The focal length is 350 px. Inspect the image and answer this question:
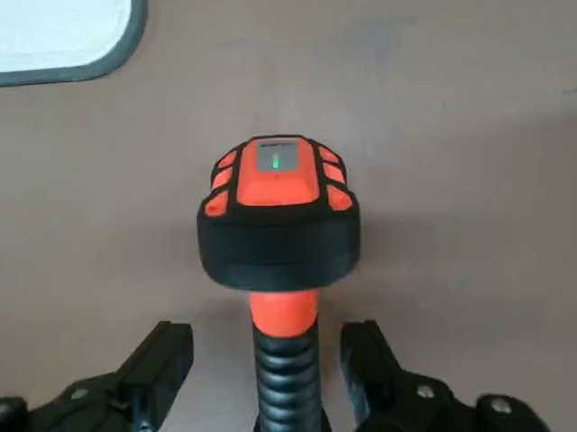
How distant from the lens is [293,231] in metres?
0.120

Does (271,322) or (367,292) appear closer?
(271,322)

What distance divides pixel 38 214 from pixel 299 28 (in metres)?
0.204

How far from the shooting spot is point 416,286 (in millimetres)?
219

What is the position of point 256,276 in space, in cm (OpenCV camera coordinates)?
(-1.2, 2.0, 12.2)

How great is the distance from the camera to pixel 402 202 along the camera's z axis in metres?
0.214

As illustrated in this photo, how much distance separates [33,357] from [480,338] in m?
0.298

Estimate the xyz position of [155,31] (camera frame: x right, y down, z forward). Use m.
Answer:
(-0.082, -0.115, 0.210)

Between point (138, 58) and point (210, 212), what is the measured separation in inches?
5.54

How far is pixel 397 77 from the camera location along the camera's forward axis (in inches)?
8.13

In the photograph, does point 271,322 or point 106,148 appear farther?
point 106,148

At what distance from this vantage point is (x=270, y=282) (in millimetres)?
122

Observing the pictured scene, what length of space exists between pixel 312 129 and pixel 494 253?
137mm

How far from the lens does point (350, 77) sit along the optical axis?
0.208 m

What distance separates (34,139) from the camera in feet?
0.723

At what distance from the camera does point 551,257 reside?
0.702 ft

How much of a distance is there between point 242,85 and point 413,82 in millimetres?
103

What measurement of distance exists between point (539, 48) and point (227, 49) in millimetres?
183

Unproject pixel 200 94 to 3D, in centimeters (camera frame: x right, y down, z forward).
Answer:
(-5.5, -7.7, 21.3)

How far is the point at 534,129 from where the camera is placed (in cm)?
20.6
